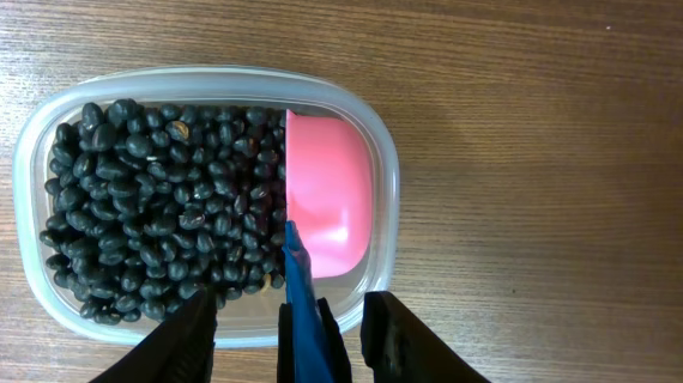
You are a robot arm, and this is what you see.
The pink scoop at <327, 151> — how much sideways and how much up or down to line up (millimetres)? No need to be exact. Use a full sentence.
=> The horizontal and vertical correction to target the pink scoop at <327, 151> is 12 mm to the right and 14 mm up.
Would the gripper have to move left or right to meet the bowl at <240, 85>? Use a full sentence.
=> Relative to the gripper, the bowl at <240, 85> is on the left.
From what the wrist cam shows, up or down to be dead-on the bowl at <240, 85>? Use a full sentence.
=> Judging by the wrist camera, the tool tip reaches alignment with the bowl at <240, 85> by moving up.
If the hand keeps moving straight where it points, how far until the fingertips are level with the pink scoop at <327, 151> (millimetres)? No need to be exact. Use a full sentence.
=> In the pointing direction, the distance still to close between the jaws and the pink scoop at <327, 151> is 67 mm.
